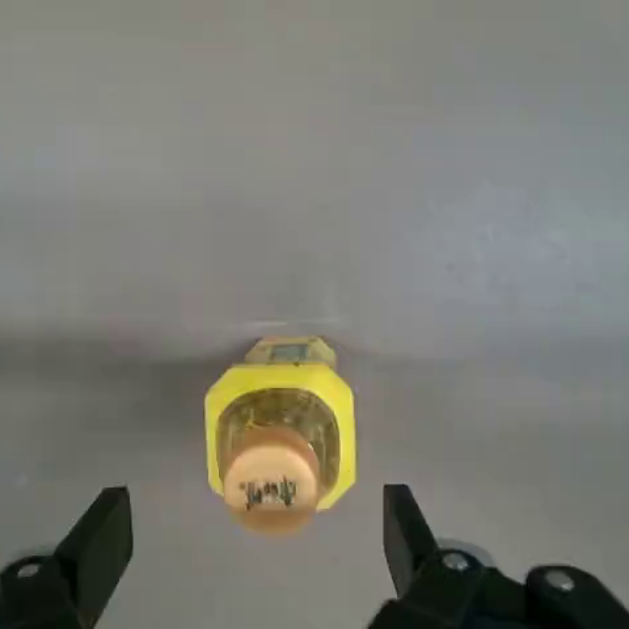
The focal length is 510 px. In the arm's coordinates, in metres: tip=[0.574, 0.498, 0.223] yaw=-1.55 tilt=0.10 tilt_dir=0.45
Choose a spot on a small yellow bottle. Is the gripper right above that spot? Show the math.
Small yellow bottle: at (279, 412)
Spot straight below the gripper: (260, 494)
Error right in the picture: about 0.005 m
Error up in the picture: about 0.022 m
Picture right, in the arm's axes = (cos(yaw), sin(yaw)) = (cos(-1.55), sin(-1.55)) = (0.021, -1.000)
Picture up, in the arm's axes = (-sin(yaw), cos(yaw)) = (1.000, 0.021)
Move = error right * picture right + error up * picture up = 0.005 * (0.021, -1.000) + 0.022 * (1.000, 0.021) = (0.022, -0.005) m
Goal = tip + move = (0.574, 0.498) + (0.022, -0.005) = (0.596, 0.493) m
Length of the move = sqrt(0.022^2 + (-0.005)^2) = 0.023 m
Lined up (within 0.02 m)? 0.023 >= 0.02, so no
